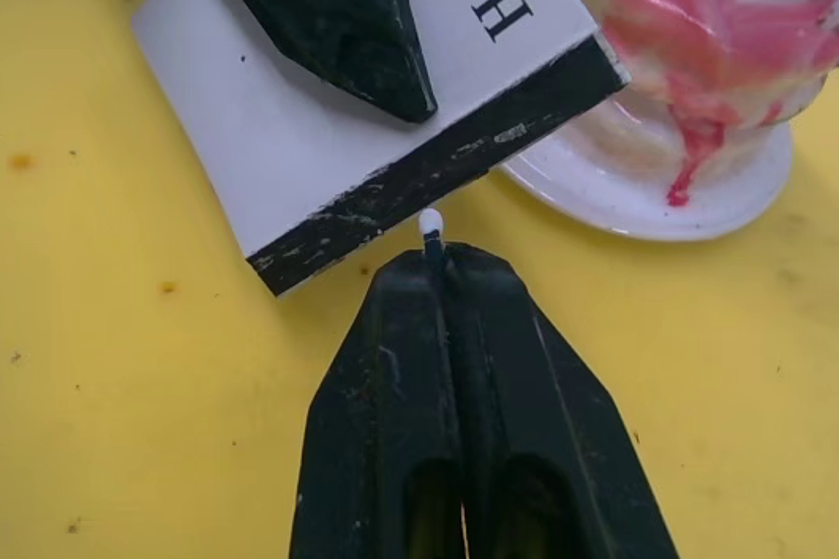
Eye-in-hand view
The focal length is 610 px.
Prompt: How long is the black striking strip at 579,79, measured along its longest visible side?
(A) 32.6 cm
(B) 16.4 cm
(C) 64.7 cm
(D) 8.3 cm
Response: D

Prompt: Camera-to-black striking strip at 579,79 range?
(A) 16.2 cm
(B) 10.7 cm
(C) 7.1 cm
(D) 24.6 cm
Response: B

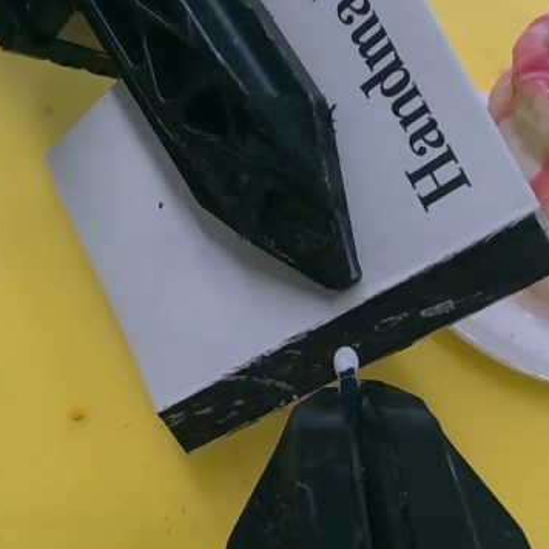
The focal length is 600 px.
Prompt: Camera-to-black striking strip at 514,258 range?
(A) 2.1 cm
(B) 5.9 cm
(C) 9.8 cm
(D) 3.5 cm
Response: C

